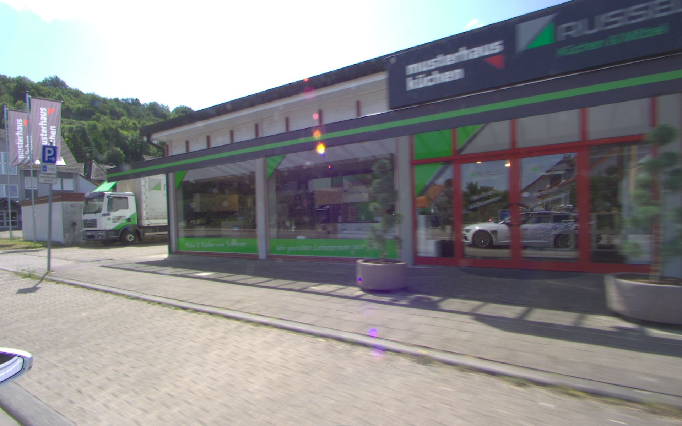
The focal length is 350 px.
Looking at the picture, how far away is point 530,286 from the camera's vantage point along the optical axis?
5.41m

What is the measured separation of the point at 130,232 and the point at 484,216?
53.6 ft

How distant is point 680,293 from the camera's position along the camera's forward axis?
365cm

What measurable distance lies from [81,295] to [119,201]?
14045mm

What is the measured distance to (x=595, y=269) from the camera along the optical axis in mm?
6123

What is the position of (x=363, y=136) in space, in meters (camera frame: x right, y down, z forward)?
(0.39, -1.39, 6.10)

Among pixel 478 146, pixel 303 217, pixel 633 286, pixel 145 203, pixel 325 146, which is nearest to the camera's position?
pixel 633 286

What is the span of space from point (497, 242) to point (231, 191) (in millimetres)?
10510

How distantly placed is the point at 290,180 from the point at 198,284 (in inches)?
298

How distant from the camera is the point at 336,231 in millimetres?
11320

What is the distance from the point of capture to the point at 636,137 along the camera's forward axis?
5743mm

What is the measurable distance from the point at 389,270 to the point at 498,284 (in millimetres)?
1809

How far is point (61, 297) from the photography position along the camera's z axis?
6.14 meters

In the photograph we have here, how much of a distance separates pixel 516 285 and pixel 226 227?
918cm

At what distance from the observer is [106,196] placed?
16.4 meters

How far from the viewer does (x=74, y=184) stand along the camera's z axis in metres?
47.2

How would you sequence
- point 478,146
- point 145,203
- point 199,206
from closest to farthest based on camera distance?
point 478,146
point 199,206
point 145,203

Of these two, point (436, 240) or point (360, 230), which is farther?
point (360, 230)

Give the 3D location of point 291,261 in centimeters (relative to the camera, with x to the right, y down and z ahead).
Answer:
(-140, 111, 968)

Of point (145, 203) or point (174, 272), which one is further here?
point (145, 203)

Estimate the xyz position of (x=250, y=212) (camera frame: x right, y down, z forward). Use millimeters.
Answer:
(-4007, -300, 15334)

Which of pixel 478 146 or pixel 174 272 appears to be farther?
pixel 174 272

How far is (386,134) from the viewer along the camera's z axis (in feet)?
19.2
